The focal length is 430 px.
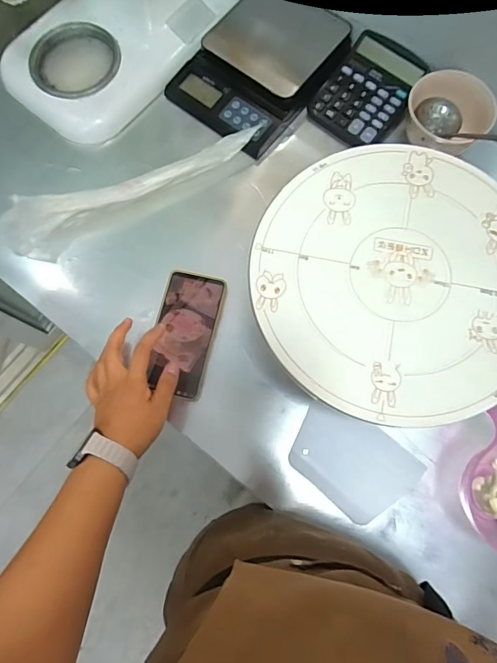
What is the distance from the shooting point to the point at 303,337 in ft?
1.345

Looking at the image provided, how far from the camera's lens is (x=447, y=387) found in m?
0.391

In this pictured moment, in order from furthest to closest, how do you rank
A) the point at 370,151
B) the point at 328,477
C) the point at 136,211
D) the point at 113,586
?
1. the point at 113,586
2. the point at 136,211
3. the point at 328,477
4. the point at 370,151

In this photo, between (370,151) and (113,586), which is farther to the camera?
(113,586)

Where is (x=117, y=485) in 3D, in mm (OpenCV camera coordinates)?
(-128, 151, 419)

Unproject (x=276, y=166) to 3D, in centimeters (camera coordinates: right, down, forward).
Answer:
(4.0, -23.9, 61.7)

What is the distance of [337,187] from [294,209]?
54 mm

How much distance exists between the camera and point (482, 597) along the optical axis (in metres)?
0.510

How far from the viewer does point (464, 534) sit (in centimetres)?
50.7

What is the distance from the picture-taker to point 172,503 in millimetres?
1278

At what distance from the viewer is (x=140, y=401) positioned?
1.524 feet

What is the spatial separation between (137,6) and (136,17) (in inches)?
0.53

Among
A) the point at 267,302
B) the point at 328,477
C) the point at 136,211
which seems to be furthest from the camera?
the point at 136,211

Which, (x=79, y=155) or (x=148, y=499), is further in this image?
(x=148, y=499)

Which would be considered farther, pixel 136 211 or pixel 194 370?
pixel 136 211

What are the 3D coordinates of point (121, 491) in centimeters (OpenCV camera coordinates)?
(-12.6, 15.9, 42.5)

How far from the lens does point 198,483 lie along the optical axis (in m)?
1.277

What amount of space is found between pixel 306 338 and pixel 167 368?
17.7 cm

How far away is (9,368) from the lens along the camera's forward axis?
1.357m

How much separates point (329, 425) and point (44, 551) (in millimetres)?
325

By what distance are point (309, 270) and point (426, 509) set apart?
32.0cm

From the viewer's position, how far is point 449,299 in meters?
0.416

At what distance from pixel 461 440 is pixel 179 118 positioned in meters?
0.799
